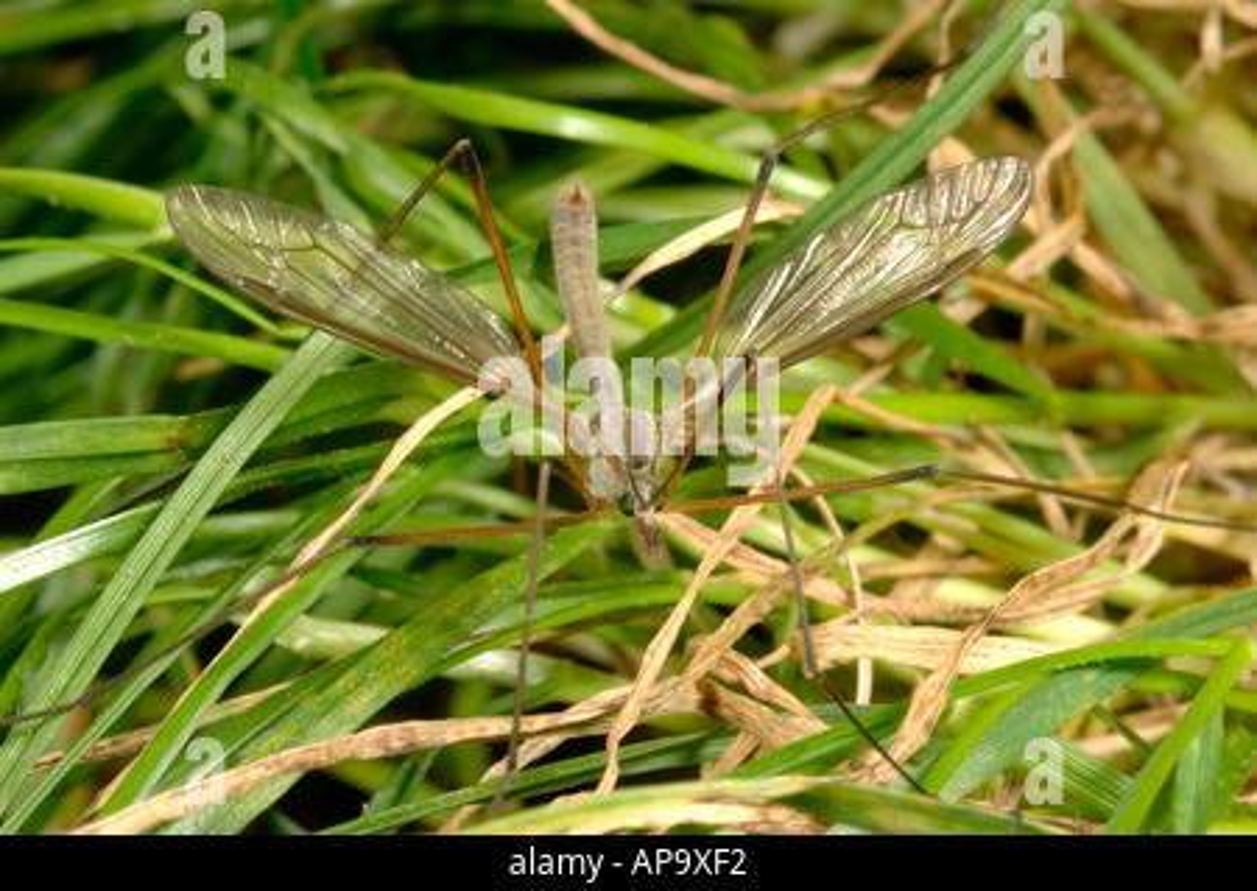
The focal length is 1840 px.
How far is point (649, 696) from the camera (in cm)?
8.6
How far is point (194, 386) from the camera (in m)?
0.107
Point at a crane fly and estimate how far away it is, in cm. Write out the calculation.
Location: (479, 339)
Endpoints: (202, 263), (1015, 222)
Apparent size = √((1015 − 202)² + (263 − 222)²) = 814 px
Actual size ≈ 4.0 cm
Distance = focal length × actual size ÷ apparent size = 1840 × 4.0 ÷ 814 = 9.0 cm
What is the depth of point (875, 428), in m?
0.101
